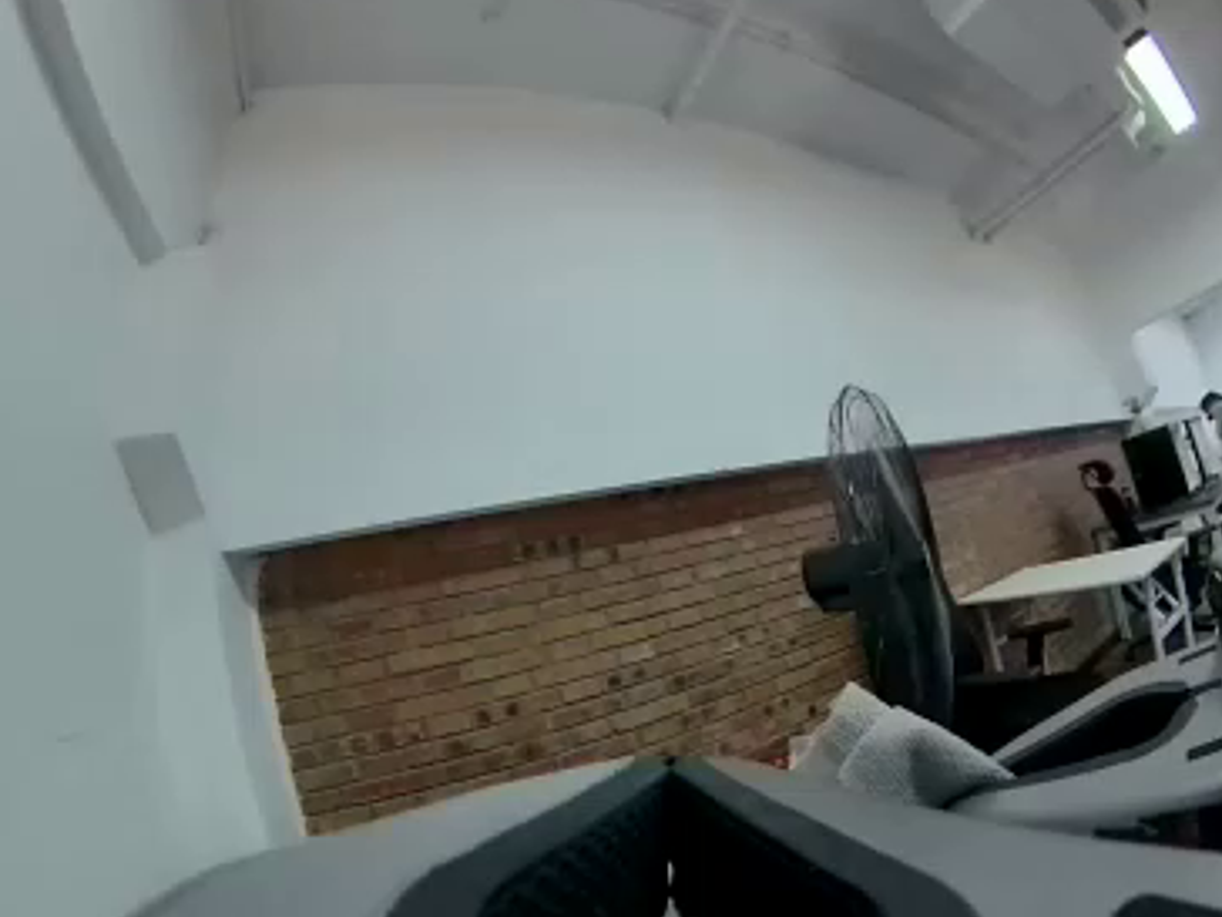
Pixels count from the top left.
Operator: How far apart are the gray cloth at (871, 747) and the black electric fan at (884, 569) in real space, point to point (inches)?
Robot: 36.7 in
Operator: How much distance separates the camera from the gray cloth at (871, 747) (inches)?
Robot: 6.0 in
